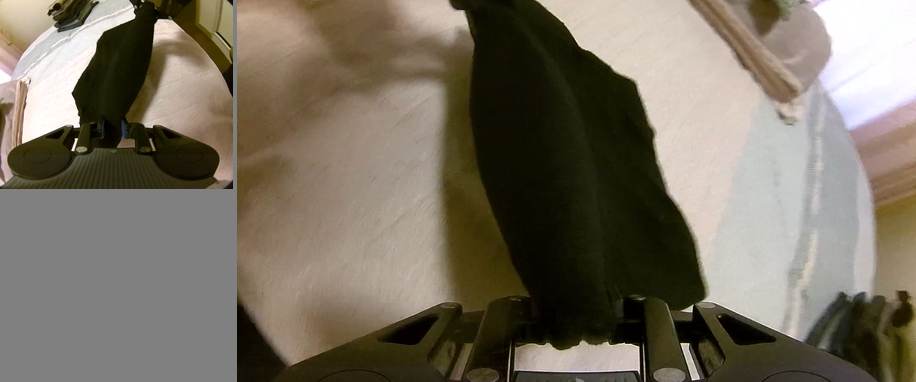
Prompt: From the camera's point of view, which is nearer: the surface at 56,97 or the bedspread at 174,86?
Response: the bedspread at 174,86

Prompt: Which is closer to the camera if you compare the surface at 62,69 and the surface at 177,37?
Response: the surface at 177,37

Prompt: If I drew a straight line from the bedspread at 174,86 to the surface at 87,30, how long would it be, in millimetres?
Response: about 508mm

